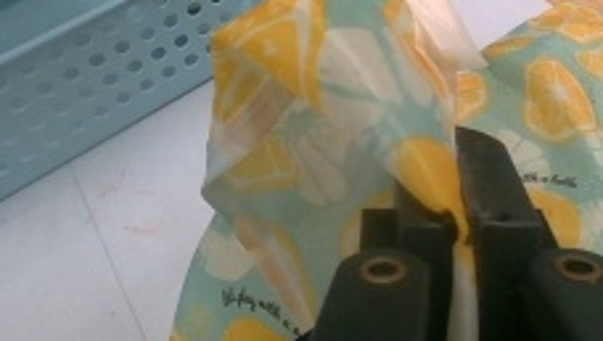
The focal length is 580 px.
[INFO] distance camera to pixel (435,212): 8 cm
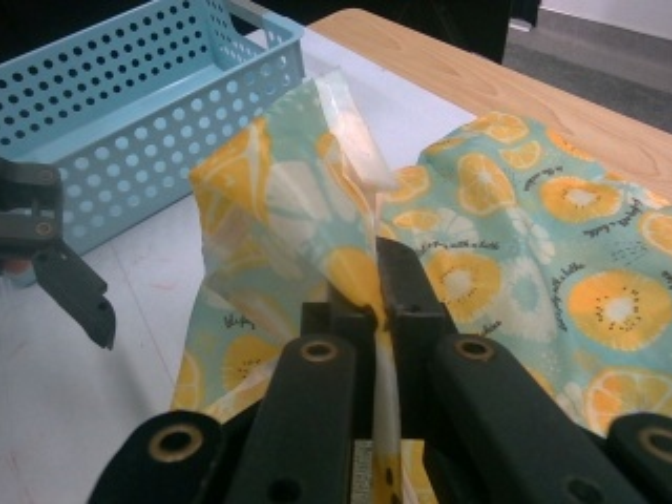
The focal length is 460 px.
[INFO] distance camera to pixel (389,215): 30 cm
